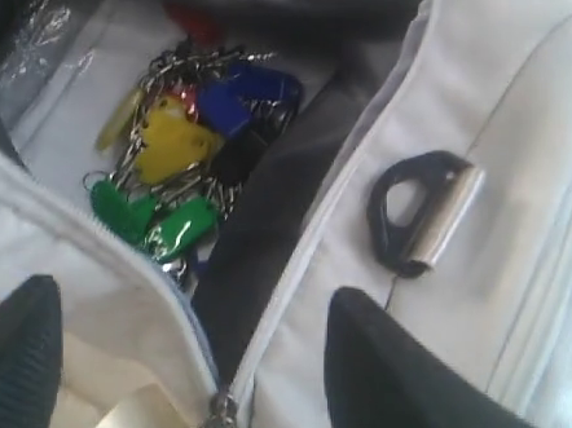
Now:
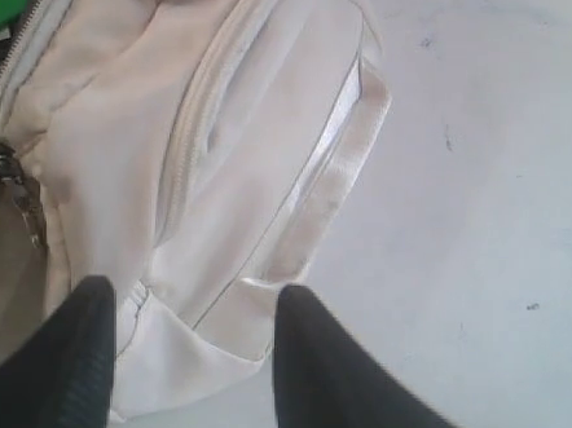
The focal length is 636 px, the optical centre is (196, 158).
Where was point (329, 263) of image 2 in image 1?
hidden
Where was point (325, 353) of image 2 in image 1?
on the gripper
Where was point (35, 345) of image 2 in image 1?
on the gripper
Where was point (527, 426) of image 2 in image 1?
out of view
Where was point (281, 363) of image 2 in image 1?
on the gripper
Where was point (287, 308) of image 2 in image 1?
on the gripper
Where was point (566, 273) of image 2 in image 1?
out of view
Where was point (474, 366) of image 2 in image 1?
out of view
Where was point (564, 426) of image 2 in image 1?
out of view
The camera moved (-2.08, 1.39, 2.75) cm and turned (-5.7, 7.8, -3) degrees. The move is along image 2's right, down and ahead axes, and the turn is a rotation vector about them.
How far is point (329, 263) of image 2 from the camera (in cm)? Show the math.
In image 1: hidden, so can't triangulate
Depth ≈ 36.7 cm
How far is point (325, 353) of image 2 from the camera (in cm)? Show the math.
In image 1: it moves with the camera, so can't triangulate
Depth ≈ 9.1 cm
